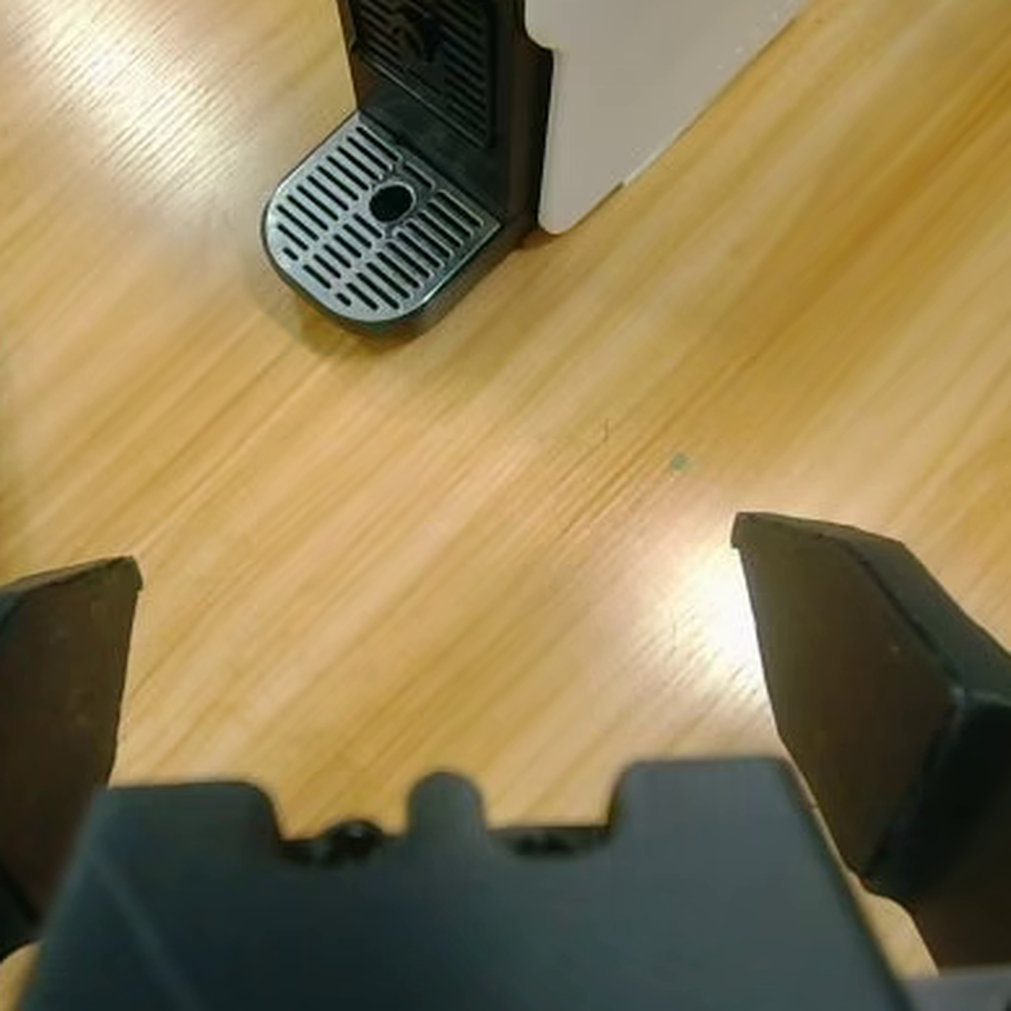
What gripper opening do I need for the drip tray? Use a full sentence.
For the drip tray, the width is 86 mm.
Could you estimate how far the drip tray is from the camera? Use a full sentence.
Looking through the camera, the drip tray is about 313 mm away.
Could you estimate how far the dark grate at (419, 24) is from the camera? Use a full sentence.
Measured from the camera, the dark grate at (419, 24) is 256 mm away.
